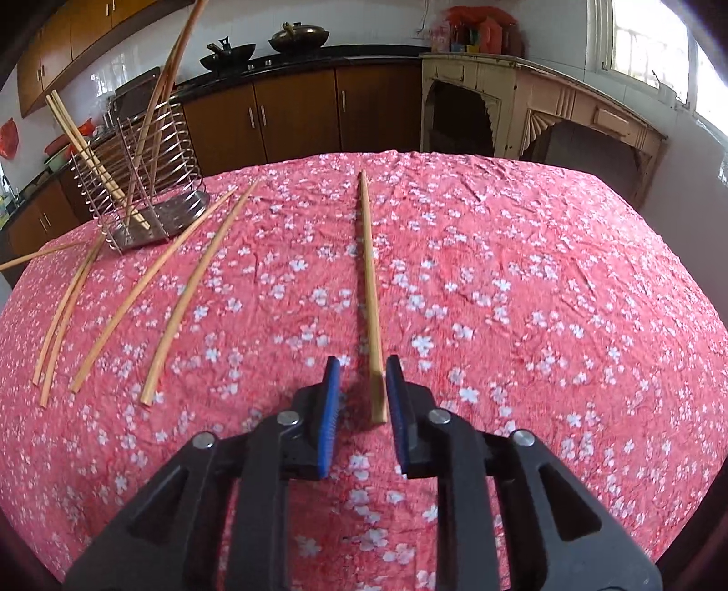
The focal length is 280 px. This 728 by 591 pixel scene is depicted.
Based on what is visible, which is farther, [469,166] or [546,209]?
[469,166]

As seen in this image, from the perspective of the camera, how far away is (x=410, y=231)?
21.1 centimetres

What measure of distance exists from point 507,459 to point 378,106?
1348 mm

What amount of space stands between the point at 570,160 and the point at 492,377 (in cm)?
107.7

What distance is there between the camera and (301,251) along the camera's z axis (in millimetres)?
196

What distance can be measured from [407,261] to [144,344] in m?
0.189

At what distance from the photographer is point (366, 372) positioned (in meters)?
0.133

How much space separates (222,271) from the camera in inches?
7.32

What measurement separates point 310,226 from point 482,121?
3.699 ft

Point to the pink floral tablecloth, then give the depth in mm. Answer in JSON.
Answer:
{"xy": [523, 282], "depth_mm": 170}

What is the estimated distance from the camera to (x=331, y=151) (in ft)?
3.962

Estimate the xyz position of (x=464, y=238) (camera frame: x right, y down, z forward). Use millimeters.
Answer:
(79, -45, 205)

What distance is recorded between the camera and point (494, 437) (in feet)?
0.234

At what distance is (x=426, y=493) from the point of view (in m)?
0.093

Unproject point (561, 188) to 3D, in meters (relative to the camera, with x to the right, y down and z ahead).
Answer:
(0.268, -0.146, 0.287)

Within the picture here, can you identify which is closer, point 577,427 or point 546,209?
point 577,427

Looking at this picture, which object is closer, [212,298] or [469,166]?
[212,298]

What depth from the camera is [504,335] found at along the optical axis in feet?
0.470
